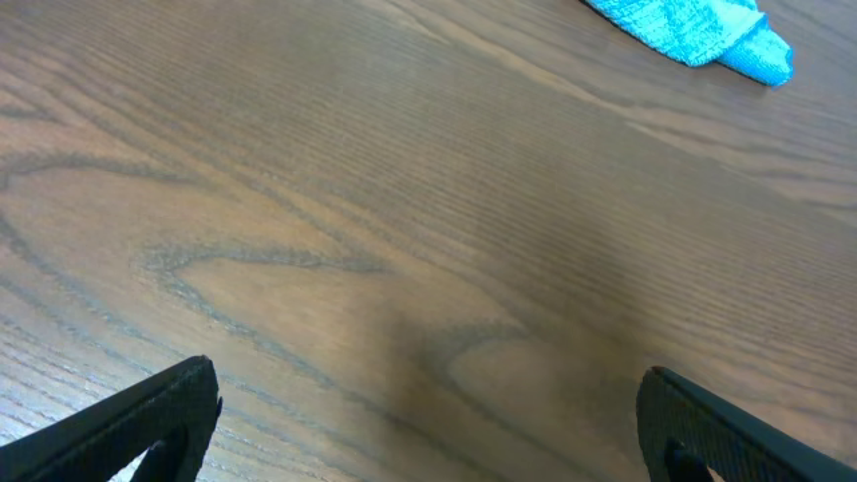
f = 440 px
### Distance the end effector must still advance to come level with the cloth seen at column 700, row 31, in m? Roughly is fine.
0.31

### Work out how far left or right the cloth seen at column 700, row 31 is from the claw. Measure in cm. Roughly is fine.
right by 22

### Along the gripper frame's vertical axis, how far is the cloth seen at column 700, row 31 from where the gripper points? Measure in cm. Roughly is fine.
up by 8

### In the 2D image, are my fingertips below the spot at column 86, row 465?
no

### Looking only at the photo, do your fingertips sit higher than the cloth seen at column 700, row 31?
no

